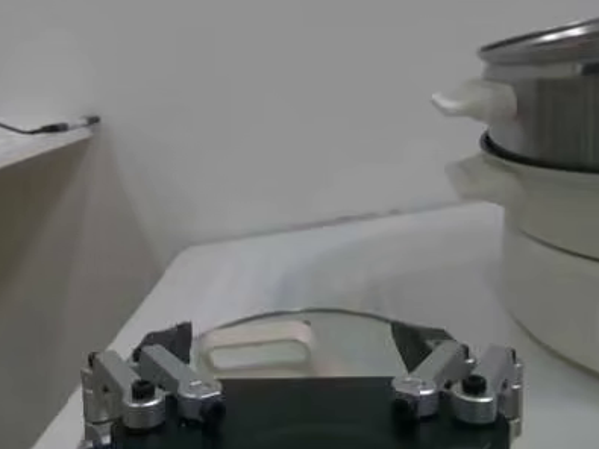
I'd like the distance from the camera to the surface at (299, 175). Roughly is fine.
roughly 72 cm
Tell me the distance between the surface at (328, 164) and the surface at (299, 175). Roughly is fine.
roughly 4 cm
distance from camera to the surface at (219, 308)? Roughly is fine.
roughly 54 cm
